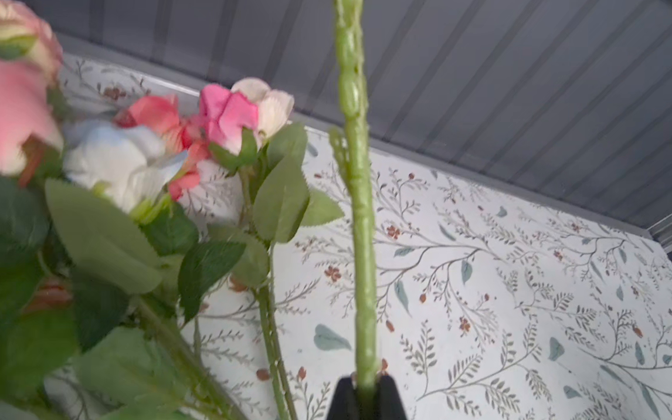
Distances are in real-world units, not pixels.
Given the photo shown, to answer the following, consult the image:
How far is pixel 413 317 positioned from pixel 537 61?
313 mm

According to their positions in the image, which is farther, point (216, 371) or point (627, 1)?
point (627, 1)

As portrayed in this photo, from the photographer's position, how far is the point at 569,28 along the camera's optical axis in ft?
1.330

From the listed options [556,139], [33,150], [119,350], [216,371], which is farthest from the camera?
[556,139]

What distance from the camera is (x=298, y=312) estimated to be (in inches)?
12.50

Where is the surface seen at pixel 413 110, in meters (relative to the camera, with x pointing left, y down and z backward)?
(-0.099, -0.119, -0.487)

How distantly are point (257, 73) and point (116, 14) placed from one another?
0.141m

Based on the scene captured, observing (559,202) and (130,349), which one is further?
(559,202)

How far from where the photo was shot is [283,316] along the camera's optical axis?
0.310 metres

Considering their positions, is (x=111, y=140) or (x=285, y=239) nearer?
(x=111, y=140)

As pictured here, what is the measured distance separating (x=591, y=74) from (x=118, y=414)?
0.547 metres

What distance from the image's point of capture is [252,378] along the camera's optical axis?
0.913 ft

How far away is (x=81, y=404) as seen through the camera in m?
0.235

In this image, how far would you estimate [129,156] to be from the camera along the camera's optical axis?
0.755 ft

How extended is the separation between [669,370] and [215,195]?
564mm

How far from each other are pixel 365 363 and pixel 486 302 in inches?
14.00

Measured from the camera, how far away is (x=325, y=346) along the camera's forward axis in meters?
0.311

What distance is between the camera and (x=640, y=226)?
71.2cm

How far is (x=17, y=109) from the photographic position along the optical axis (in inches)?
7.16

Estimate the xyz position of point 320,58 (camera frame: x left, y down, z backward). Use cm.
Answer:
(1.6, -15.7, -42.7)

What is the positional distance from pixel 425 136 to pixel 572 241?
0.255 m

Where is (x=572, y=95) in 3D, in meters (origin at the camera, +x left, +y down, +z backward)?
(-0.305, -0.138, -0.477)

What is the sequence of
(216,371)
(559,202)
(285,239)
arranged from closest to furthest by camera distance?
(216,371)
(285,239)
(559,202)
